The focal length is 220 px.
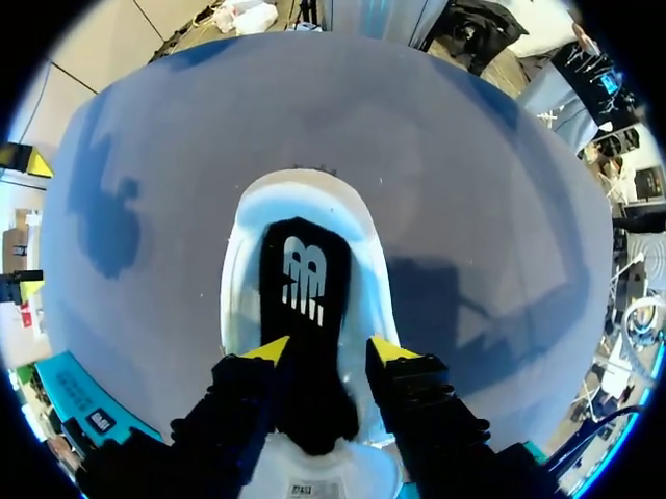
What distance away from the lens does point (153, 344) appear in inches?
7.24

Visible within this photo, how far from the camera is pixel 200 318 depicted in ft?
0.607

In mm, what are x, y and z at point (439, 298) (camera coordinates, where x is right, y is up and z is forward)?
(103, -42, 188)

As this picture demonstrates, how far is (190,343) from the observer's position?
18.5cm

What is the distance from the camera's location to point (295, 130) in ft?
0.607

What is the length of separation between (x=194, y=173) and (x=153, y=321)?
0.174 metres

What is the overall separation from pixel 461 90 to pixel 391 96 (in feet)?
0.364

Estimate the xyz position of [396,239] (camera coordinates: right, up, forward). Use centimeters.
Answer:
(5.8, 1.3, 18.7)

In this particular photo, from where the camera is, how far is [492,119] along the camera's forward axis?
188 mm

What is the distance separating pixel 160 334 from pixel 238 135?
9.25 inches

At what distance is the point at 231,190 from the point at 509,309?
1.072 feet

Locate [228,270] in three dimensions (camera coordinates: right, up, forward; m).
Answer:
(-0.052, -0.008, 0.103)

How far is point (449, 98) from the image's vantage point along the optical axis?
0.187 metres

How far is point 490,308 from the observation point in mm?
189

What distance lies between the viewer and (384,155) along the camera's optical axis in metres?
0.186

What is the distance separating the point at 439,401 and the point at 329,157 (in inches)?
7.63

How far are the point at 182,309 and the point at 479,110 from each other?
16.47 inches

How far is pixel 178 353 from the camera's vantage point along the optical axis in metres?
0.185
